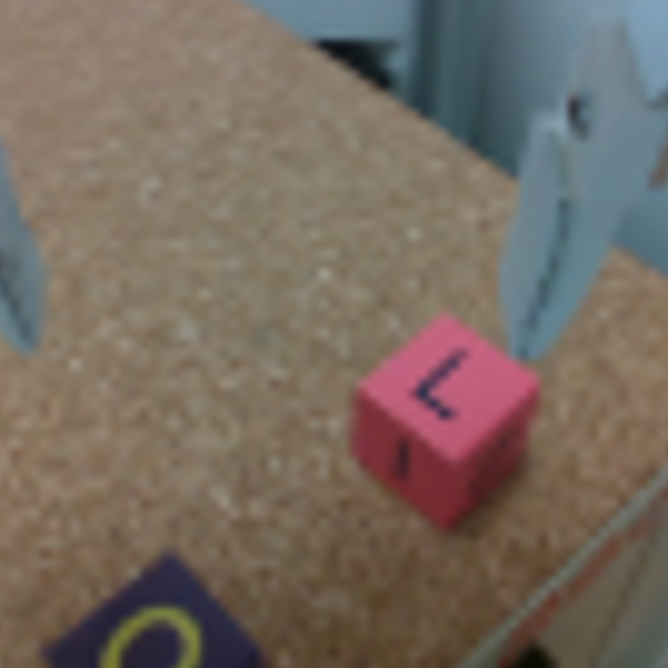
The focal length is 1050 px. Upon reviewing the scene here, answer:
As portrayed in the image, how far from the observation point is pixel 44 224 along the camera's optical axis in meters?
0.354

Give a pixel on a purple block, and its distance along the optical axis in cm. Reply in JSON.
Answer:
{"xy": [154, 653], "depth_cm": 22.5}

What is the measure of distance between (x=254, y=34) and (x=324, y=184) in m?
0.091

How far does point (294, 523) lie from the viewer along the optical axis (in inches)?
11.21

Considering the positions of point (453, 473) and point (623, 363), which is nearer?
point (453, 473)

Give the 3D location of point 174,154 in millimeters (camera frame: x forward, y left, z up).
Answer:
(376, 58, 65)

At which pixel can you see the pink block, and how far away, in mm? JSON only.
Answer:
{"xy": [443, 423], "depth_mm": 263}

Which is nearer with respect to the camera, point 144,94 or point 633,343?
point 633,343

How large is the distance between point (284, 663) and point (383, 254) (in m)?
0.140

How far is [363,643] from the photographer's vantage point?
0.264 meters

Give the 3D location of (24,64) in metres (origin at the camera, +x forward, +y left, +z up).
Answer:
(0.408, 0.121, 0.106)

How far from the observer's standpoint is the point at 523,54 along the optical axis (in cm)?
103.8

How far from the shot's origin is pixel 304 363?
1.044 ft

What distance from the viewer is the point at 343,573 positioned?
0.276 m

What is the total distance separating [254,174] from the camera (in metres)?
0.370

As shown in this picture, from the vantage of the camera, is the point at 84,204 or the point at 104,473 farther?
the point at 84,204

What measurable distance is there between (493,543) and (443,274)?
3.77 inches

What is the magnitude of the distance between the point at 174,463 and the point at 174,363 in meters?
0.035

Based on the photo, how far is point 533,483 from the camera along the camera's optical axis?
0.960 feet
